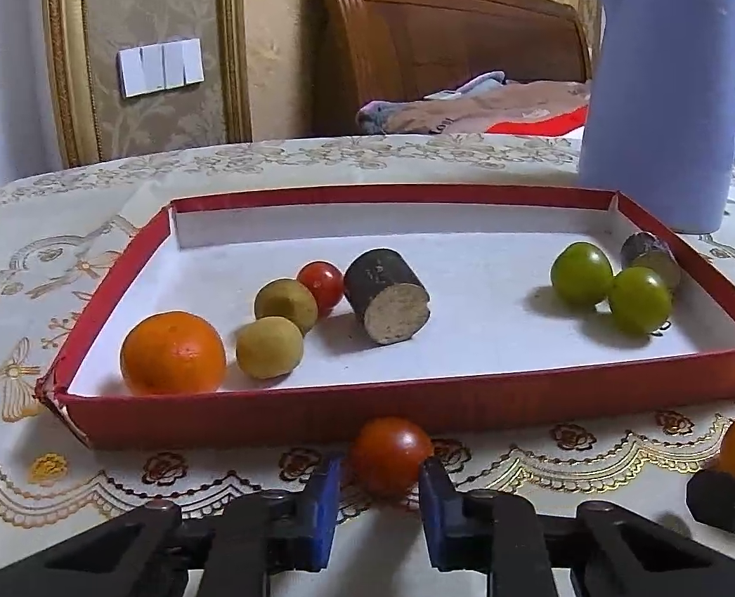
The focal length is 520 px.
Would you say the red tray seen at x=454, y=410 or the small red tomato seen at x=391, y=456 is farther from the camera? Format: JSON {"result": "red tray"}
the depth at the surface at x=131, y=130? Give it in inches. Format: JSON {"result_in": 34.3}
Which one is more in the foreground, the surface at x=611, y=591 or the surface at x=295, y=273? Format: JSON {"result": "surface at x=611, y=591"}
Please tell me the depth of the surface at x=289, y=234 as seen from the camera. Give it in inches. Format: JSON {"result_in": 13.6}
